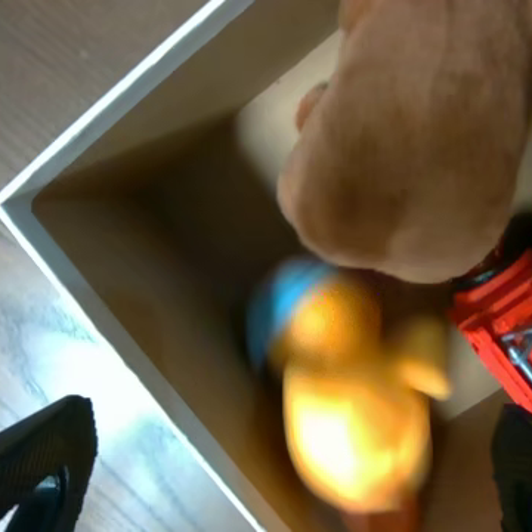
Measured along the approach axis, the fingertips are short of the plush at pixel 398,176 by 7.2 centimeters.
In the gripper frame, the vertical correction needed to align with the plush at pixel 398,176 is 3.5 centimeters up.
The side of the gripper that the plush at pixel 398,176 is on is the right.
